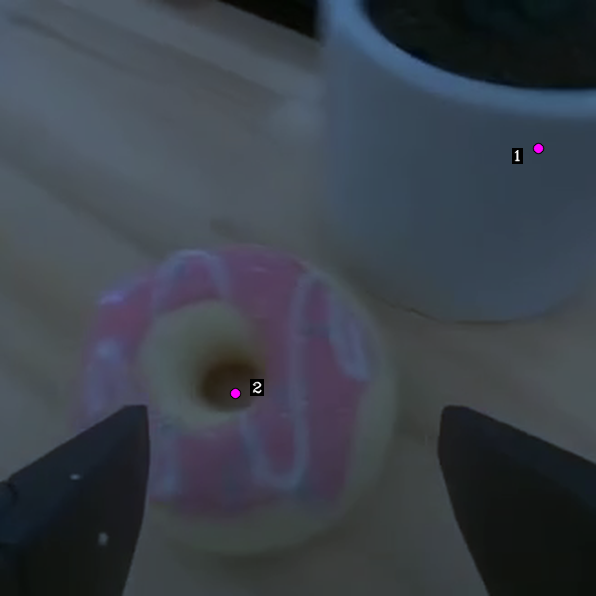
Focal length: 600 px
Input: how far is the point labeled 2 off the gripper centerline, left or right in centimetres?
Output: 1.4 to the left
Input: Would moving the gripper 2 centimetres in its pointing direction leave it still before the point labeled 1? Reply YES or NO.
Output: YES
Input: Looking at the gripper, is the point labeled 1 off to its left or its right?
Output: right
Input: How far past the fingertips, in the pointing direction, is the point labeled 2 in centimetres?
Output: 4.1
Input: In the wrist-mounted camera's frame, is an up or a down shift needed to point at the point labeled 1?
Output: up
